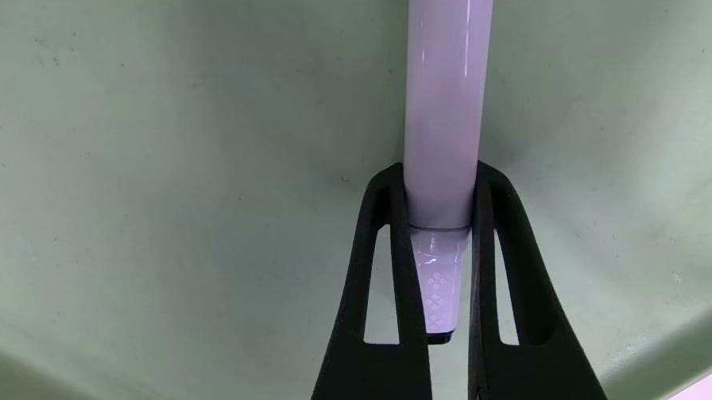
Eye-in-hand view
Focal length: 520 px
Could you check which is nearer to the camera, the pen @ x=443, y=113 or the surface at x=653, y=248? The pen @ x=443, y=113.
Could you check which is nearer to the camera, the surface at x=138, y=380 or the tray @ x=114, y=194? The tray @ x=114, y=194.
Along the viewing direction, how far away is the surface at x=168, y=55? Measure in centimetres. 10.5cm.
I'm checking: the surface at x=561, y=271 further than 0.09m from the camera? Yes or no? Yes.
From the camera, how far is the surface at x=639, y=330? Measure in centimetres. 14.2cm.
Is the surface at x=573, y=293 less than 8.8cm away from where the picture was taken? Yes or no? No.
